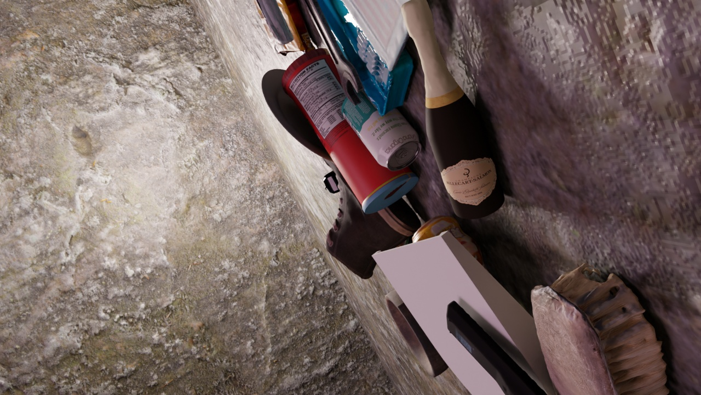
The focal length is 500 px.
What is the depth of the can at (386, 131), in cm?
57.7
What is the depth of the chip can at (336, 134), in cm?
66.2
